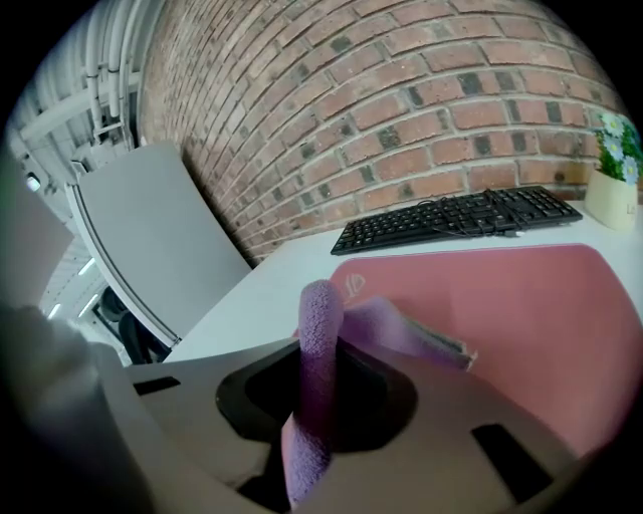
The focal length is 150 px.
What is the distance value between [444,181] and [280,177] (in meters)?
0.426

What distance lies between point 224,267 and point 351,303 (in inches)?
28.00

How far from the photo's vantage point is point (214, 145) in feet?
1.432

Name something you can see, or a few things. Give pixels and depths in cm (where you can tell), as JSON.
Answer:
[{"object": "small pale emblem", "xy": [354, 284], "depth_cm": 20.7}, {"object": "cloth", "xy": [402, 334]}, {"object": "red brick wall", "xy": [402, 91]}, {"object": "table", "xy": [272, 292], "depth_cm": 29.7}]

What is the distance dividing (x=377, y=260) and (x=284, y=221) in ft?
1.330

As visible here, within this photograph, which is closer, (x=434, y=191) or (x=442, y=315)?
(x=442, y=315)

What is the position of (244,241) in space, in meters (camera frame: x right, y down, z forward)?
(-0.426, -0.120, 0.780)

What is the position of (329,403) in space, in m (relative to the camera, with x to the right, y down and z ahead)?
(0.004, 0.088, 0.075)

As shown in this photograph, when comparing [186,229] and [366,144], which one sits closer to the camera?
[366,144]

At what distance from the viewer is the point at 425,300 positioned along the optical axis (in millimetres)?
135

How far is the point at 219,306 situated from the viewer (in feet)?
1.218

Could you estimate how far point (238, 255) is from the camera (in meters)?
0.734

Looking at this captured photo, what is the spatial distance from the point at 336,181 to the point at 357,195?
0.064 m

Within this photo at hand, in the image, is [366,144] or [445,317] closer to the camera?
[445,317]

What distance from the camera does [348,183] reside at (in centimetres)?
34.3

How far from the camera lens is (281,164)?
38.7 cm

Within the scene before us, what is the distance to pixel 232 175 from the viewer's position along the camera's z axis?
502 mm

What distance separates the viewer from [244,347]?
0.196 meters
